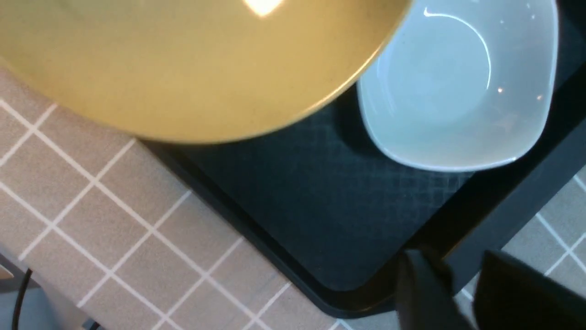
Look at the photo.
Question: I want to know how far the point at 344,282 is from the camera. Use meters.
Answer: It's roughly 0.303 m from the lens.

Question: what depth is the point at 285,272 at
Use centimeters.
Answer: That's 29.0 cm.

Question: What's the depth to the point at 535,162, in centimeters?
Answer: 27.8 cm.

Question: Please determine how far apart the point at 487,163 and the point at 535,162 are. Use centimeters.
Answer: They're about 3.5 cm apart.

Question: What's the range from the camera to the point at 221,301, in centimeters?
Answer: 29.8 cm or so.

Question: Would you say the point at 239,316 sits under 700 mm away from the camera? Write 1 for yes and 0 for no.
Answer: 1

